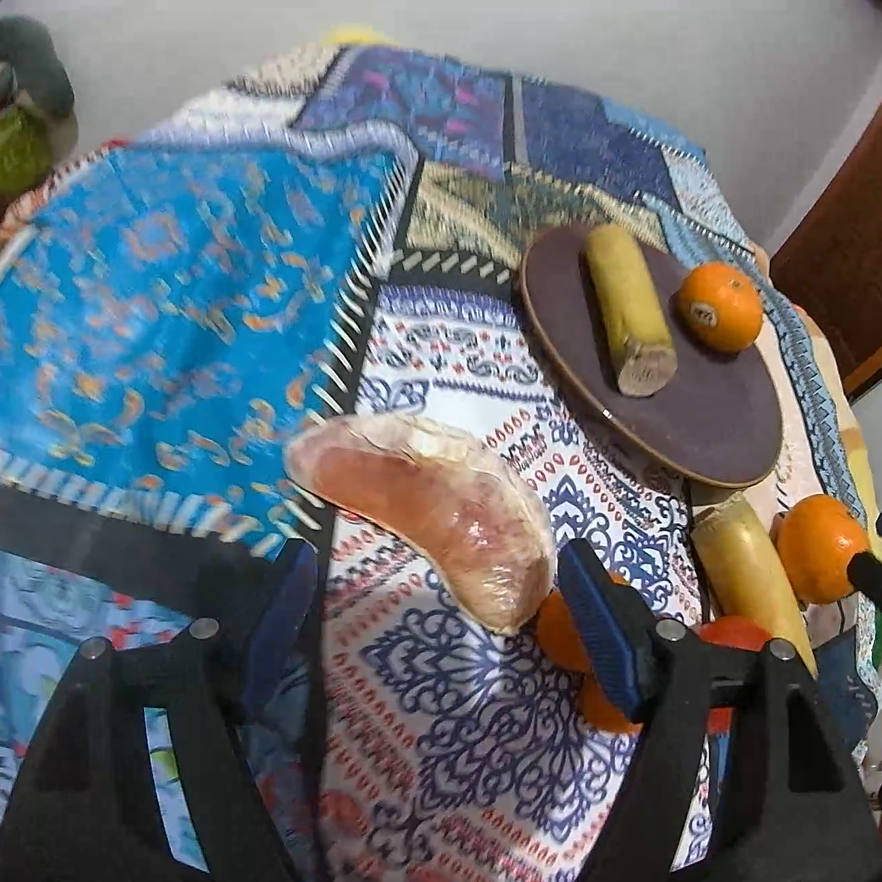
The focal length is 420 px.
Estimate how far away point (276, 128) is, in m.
0.24
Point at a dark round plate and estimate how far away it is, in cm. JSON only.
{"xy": [709, 418], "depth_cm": 20.4}
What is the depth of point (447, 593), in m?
0.14
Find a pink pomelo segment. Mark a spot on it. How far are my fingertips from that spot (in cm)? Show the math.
Where the fingertips would meet: at (438, 545), depth: about 13.1 cm
Pink pomelo segment: at (432, 503), depth: about 14.2 cm
Ahead = object depth - fingertip depth = 14.2 - 13.1 = 1.1 cm
Right of the fingertips: about -0.2 cm
Down from the fingertips: about -1.2 cm
Total distance = sqrt(ahead^2 + right^2 + down^2) = sqrt(1.1^2 + (-0.2)^2 + (-1.2)^2) = 1.6 cm
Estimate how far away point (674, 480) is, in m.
0.18
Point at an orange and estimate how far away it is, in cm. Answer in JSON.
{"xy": [720, 304], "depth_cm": 20.5}
